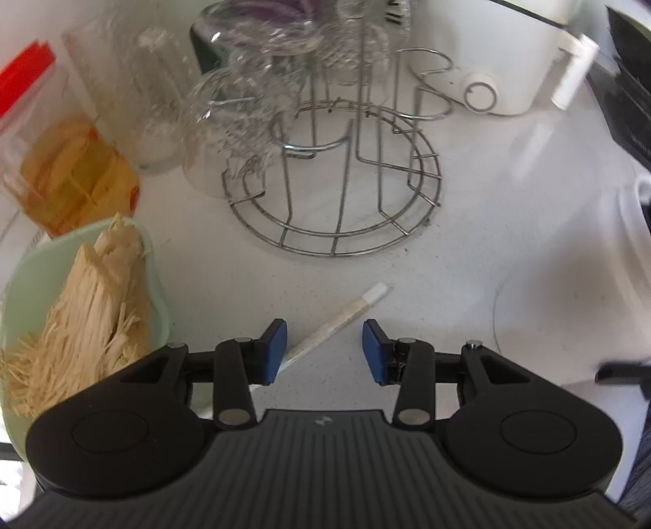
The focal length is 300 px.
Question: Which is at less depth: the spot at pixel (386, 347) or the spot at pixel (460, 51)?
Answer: The spot at pixel (386, 347).

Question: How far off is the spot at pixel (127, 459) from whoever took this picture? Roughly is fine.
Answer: 4 centimetres.

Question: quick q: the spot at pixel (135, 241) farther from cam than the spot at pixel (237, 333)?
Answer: No.

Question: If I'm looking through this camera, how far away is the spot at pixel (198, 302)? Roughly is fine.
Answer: 18 centimetres.

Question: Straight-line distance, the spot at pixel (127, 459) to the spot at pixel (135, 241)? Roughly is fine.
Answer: 11 centimetres.

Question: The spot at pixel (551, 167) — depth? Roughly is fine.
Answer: 24 centimetres.

